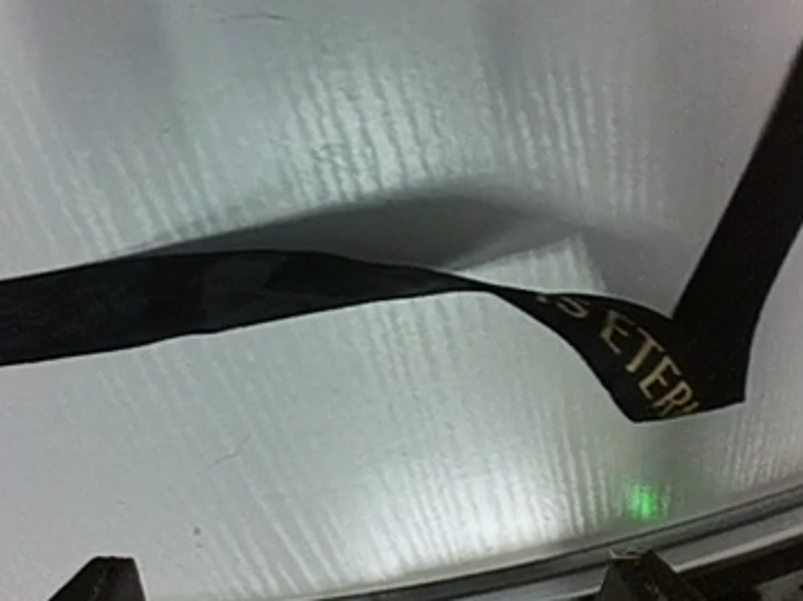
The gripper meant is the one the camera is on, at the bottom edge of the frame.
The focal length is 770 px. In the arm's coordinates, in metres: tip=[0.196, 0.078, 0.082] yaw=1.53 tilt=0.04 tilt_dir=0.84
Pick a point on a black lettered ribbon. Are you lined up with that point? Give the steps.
Black lettered ribbon: pixel (667, 366)
Spot straight below the gripper: (367, 247)
Gap right in the picture ≈ 0.078 m
Gap up in the picture ≈ -0.036 m
Picture right, in the arm's axes = (cos(yaw), sin(yaw)) = (cos(1.53), sin(1.53)) = (0.041, 0.999)
Picture up, in the arm's axes = (-sin(yaw), cos(yaw)) = (-0.999, 0.041)
Move = gap right * picture right + gap up * picture up = 0.078 * (0.041, 0.999) + (-0.036) * (-0.999, 0.041) = (0.039, 0.076) m
Goal = tip + move = (0.196, 0.078) + (0.039, 0.076) = (0.235, 0.154) m
Length of the move = sqrt(0.039^2 + 0.076^2) = 0.085 m
Lined up (within 0.02 m)? 0.085 >= 0.02, so no
